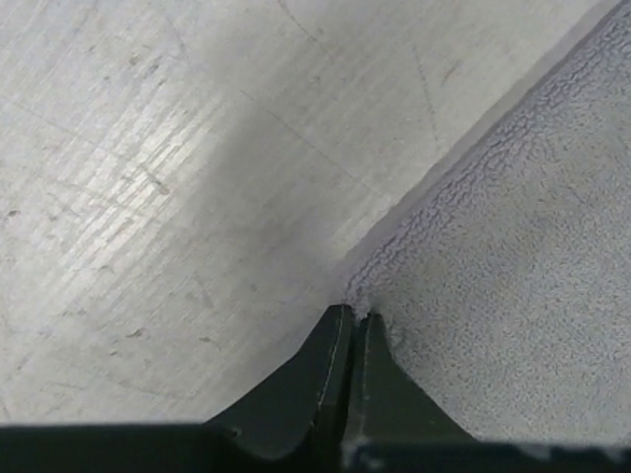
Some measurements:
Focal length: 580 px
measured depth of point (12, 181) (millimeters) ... 138
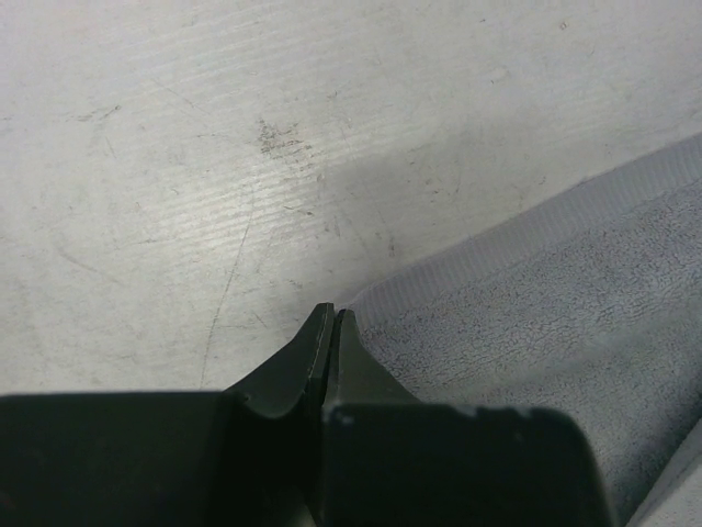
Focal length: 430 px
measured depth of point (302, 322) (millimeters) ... 166
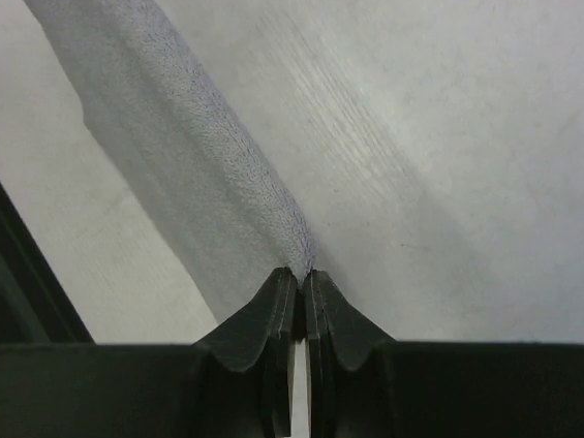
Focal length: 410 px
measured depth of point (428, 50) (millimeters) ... 324
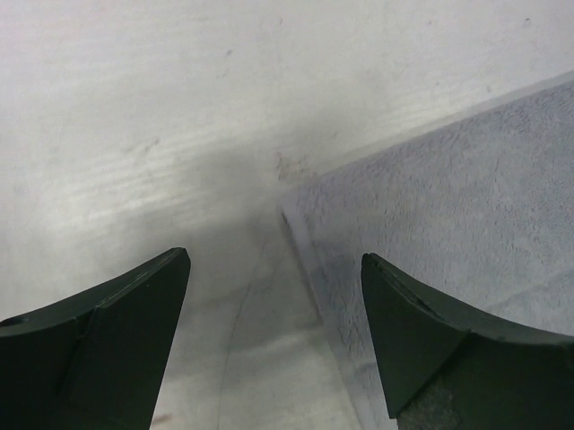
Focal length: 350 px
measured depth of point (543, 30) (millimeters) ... 177
